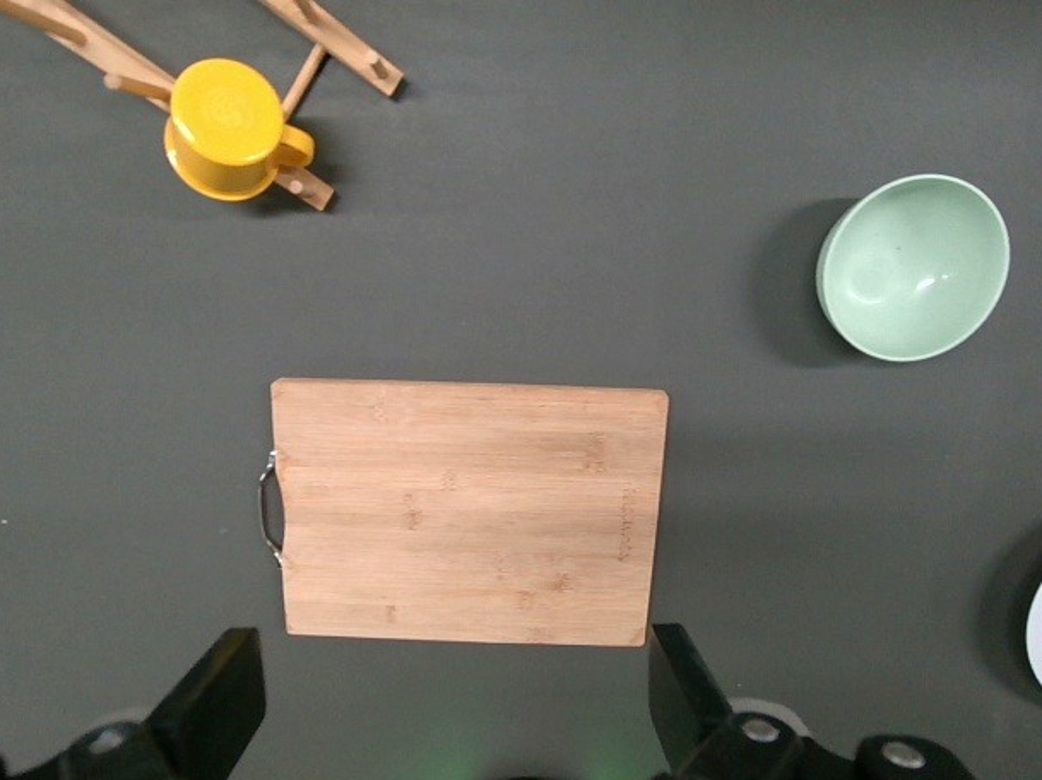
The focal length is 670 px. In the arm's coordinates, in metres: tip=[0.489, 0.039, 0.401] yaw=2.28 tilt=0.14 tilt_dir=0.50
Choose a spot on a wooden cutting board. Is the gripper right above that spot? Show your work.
Wooden cutting board: pixel (457, 512)
Where the gripper would land: (500, 385)
Error right in the image ≈ -0.040 m
Error up in the image ≈ -0.112 m
Image right, in the arm's axes = (cos(yaw), sin(yaw)) = (cos(2.28), sin(2.28)) = (-0.651, 0.759)
Image up, in the arm's axes = (-sin(yaw), cos(yaw)) = (-0.759, -0.651)
Move = error right × image right + error up × image up = -0.040 × (-0.651, 0.759) + (-0.112) × (-0.759, -0.651) = (0.111, 0.043) m
Goal = tip + move = (0.489, 0.039) + (0.111, 0.043) = (0.600, 0.082) m
Distance to move = √(0.111² + 0.043²) = 0.119 m
Lined up (within 0.02 m)? 0.119 ≥ 0.02, so no
